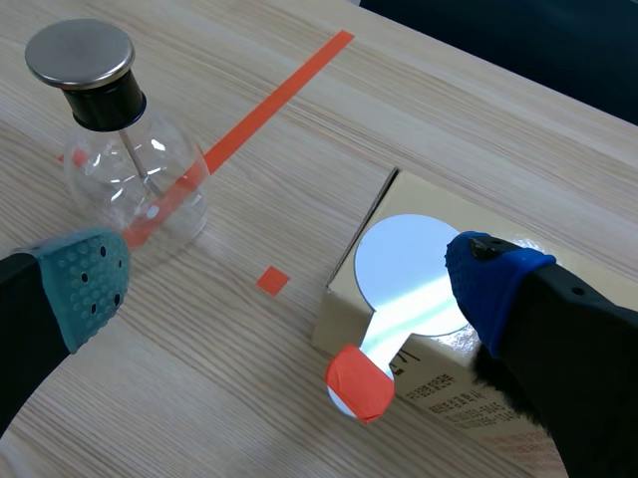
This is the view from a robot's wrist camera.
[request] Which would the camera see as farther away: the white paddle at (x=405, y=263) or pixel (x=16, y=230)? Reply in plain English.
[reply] Between the white paddle at (x=405, y=263) and pixel (x=16, y=230), the more distant from the lens is pixel (x=16, y=230).
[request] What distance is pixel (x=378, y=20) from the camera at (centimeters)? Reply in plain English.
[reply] The range from the camera to pixel (x=378, y=20) is 51.1 cm.
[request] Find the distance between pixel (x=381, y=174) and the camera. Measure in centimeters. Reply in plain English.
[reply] Along the camera's viewing axis, pixel (x=381, y=174) is 37.2 cm out.
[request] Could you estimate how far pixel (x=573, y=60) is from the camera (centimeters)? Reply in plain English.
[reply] The scene depth at pixel (x=573, y=60) is 45.5 cm.
